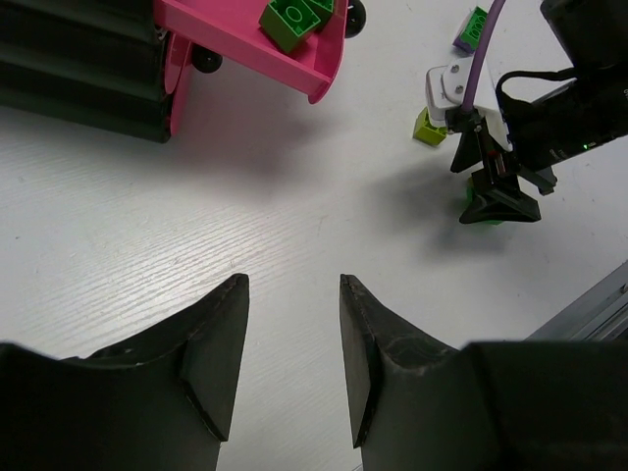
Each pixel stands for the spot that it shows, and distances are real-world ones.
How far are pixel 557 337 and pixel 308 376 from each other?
288 millimetres

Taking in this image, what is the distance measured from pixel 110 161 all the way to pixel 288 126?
0.18 m

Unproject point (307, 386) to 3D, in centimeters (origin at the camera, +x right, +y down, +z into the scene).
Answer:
(0.1, 12.7, 33.2)

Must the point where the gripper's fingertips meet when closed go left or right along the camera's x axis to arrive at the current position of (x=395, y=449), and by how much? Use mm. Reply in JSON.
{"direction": "right", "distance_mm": 20}

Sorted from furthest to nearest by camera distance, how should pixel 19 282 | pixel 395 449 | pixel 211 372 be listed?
pixel 19 282 → pixel 211 372 → pixel 395 449

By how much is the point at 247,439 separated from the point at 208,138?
27.5 centimetres

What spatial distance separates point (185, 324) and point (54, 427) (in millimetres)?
52

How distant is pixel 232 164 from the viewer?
0.38m

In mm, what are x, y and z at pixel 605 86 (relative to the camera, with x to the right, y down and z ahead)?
(216, -110, 275)

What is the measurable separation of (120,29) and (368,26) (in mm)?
358

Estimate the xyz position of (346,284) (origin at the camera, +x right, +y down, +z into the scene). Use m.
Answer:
(0.013, 0.015, 0.127)

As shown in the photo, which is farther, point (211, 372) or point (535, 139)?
point (535, 139)

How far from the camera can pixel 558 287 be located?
1.449ft

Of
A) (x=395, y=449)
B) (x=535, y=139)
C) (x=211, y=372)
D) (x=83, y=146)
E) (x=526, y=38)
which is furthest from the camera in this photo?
(x=526, y=38)

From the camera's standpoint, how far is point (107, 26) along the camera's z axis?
22.9 cm

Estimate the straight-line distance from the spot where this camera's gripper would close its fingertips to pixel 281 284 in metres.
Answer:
0.21

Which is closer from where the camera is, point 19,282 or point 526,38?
point 19,282

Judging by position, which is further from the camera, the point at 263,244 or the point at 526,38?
the point at 526,38

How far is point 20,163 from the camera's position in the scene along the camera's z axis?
32.5 centimetres

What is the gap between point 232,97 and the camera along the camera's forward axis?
0.40 meters

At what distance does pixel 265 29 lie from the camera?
0.947 feet

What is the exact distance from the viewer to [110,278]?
317mm

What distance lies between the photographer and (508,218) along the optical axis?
0.39 meters

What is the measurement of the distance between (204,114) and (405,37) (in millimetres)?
297

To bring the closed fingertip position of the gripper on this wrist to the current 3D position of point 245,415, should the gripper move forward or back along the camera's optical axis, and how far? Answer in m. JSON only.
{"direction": "forward", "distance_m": 0.162}

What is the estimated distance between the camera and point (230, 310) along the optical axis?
11.2 centimetres

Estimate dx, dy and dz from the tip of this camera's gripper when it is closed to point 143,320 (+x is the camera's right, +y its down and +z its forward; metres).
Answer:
(-0.128, 0.050, 0.164)
